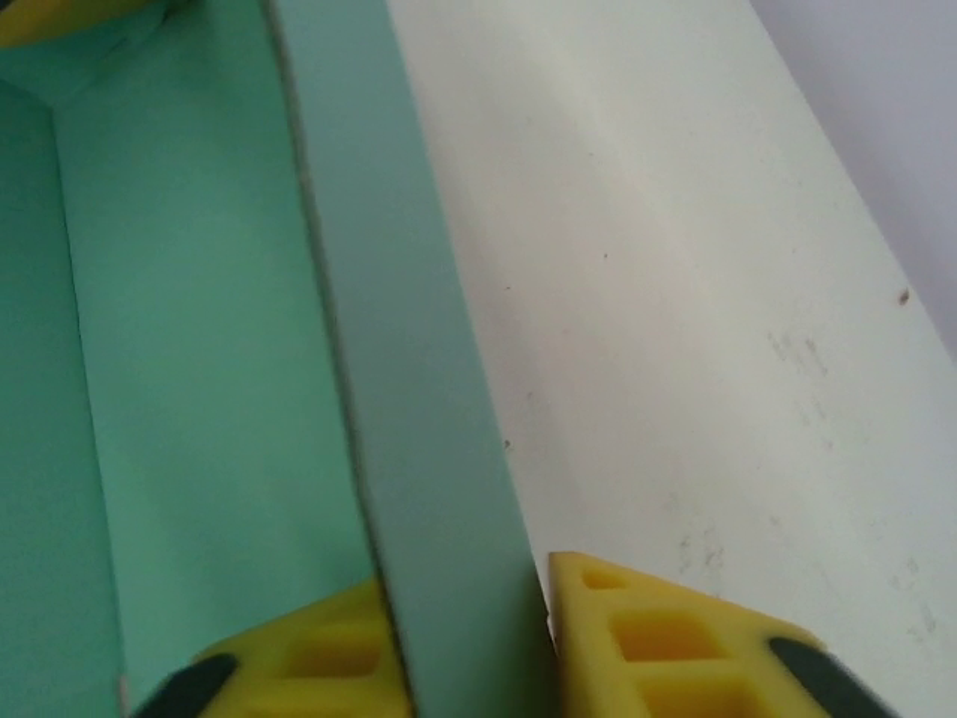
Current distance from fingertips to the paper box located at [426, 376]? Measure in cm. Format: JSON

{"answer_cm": 3.9}

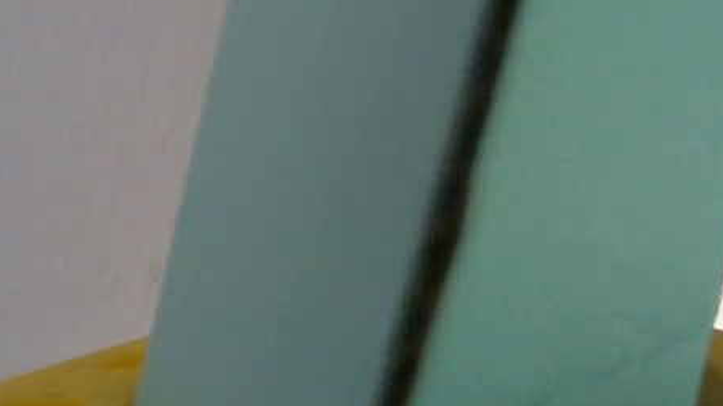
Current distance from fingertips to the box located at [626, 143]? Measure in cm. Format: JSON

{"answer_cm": 5.3}

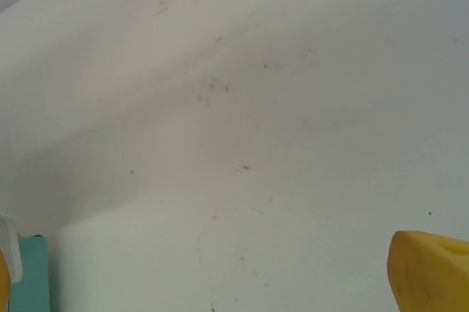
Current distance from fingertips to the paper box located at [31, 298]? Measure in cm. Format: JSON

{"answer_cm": 24.7}

